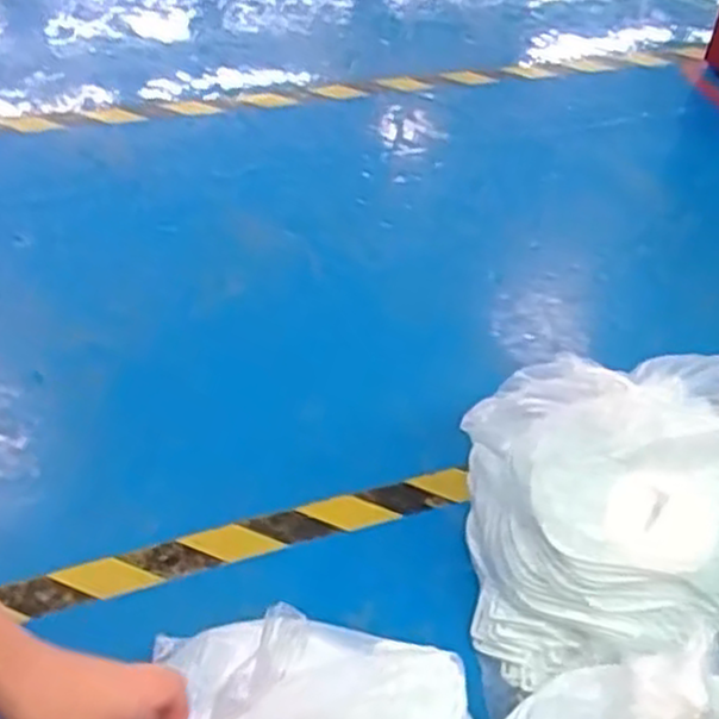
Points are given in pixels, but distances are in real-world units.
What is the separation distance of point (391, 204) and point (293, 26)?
741 mm

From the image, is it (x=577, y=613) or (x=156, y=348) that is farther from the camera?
(x=156, y=348)

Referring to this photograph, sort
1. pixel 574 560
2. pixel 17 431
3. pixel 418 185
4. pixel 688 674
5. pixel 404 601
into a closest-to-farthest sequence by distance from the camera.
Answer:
pixel 688 674
pixel 574 560
pixel 404 601
pixel 17 431
pixel 418 185

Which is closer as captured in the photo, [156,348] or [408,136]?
[156,348]

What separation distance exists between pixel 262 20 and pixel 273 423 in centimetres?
124.5

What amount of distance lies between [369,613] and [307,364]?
0.458 metres

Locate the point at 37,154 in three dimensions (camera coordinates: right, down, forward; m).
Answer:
(-0.574, -0.366, 1.686)

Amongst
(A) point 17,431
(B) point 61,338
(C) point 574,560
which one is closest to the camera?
(C) point 574,560

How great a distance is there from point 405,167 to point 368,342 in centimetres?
47.7

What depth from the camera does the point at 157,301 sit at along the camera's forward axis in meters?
1.449

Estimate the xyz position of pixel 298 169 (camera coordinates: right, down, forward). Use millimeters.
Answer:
(-115, -356, 1753)

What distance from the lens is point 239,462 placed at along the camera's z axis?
1265 millimetres

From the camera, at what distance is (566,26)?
2.336 meters

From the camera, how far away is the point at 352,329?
1.478 m

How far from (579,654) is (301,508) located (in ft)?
1.283

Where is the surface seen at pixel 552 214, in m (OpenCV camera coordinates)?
(0.363, -0.271, 1.729)

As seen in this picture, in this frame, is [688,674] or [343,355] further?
[343,355]

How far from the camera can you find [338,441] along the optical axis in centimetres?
129.8

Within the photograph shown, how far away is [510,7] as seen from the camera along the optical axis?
233.8 centimetres

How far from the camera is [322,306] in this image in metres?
1.502

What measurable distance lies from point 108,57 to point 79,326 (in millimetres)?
898

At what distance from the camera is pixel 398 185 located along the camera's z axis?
1.712m

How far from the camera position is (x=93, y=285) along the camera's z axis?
56.62 inches
